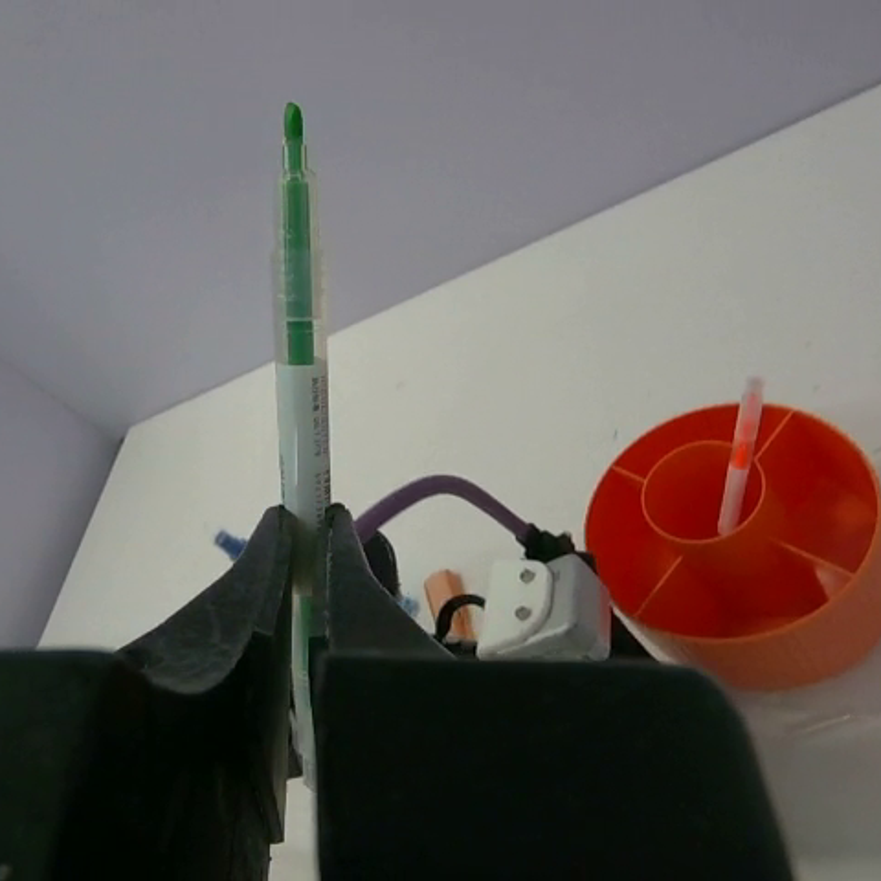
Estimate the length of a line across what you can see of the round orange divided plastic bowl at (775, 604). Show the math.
Physical span ≈ 16.0 cm
Edges: (687, 415), (811, 681)
Span in the image = √((811 − 687)² + (681 − 415)²) = 293 px
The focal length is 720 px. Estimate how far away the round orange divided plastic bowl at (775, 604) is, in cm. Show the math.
Depth = focal length × physical span ÷ span in the image = 720 × 16.0 ÷ 293 = 39.3 cm
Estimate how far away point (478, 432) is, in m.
0.68
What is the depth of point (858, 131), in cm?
59.9
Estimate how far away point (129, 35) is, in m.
0.68
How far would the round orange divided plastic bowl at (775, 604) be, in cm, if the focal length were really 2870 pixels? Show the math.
Depth = focal length × physical span ÷ span in the image = 2870 × 16.0 ÷ 293 = 156.7 cm
